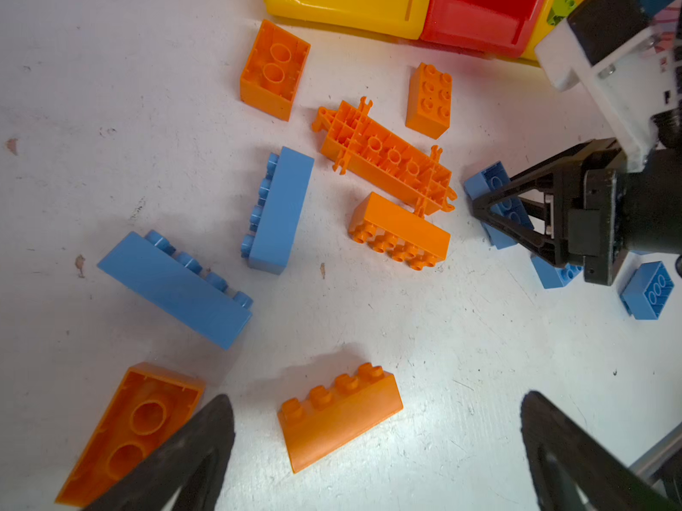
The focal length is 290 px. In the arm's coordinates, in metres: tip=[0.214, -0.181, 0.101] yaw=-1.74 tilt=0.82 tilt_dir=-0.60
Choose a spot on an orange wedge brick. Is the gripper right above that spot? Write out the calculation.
Orange wedge brick: at (133, 424)
Spot straight below the gripper: (307, 377)
Offset right in the image ≈ -0.078 m
Offset up in the image ≈ -0.010 m
Image right, in the arm's axes = (cos(yaw), sin(yaw)) = (cos(-1.74), sin(-1.74)) = (-0.168, -0.986)
Image up, in the arm's axes = (-sin(yaw), cos(yaw)) = (0.986, -0.168)
Move = offset right * image right + offset up * image up = -0.078 * (-0.168, -0.986) + (-0.010) * (0.986, -0.168) = (0.003, 0.079) m
New position = tip + move = (0.214, -0.181) + (0.003, 0.079) = (0.217, -0.102) m
Length of the move = sqrt(0.003^2 + 0.079^2) = 0.079 m
Lined up (within 0.02 m)? 0.079 >= 0.02, so no
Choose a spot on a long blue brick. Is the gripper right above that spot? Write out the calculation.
Long blue brick: at (176, 290)
Spot straight below the gripper: (307, 377)
Offset right in the image ≈ -0.069 m
Offset up in the image ≈ 0.042 m
Image right, in the arm's axes = (cos(yaw), sin(yaw)) = (cos(-1.74), sin(-1.74)) = (-0.168, -0.986)
Image up, in the arm's axes = (-sin(yaw), cos(yaw)) = (0.986, -0.168)
Move = offset right * image right + offset up * image up = -0.069 * (-0.168, -0.986) + 0.042 * (0.986, -0.168) = (0.053, 0.061) m
New position = tip + move = (0.214, -0.181) + (0.053, 0.061) = (0.267, -0.120) m
Length of the move = sqrt(0.053^2 + 0.061^2) = 0.081 m
Lined up (within 0.02 m)? 0.081 >= 0.02, so no
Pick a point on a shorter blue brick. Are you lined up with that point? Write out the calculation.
Shorter blue brick: at (277, 209)
Spot straight below the gripper: (307, 377)
Offset right in the image ≈ -0.028 m
Offset up in the image ≈ 0.086 m
Image right, in the arm's axes = (cos(yaw), sin(yaw)) = (cos(-1.74), sin(-1.74)) = (-0.168, -0.986)
Image up, in the arm's axes = (-sin(yaw), cos(yaw)) = (0.986, -0.168)
Move = offset right * image right + offset up * image up = -0.028 * (-0.168, -0.986) + 0.086 * (0.986, -0.168) = (0.089, 0.013) m
New position = tip + move = (0.214, -0.181) + (0.089, 0.013) = (0.303, -0.168) m
Length of the move = sqrt(0.089^2 + 0.013^2) = 0.090 m
Lined up (within 0.02 m)? 0.090 >= 0.02, so no
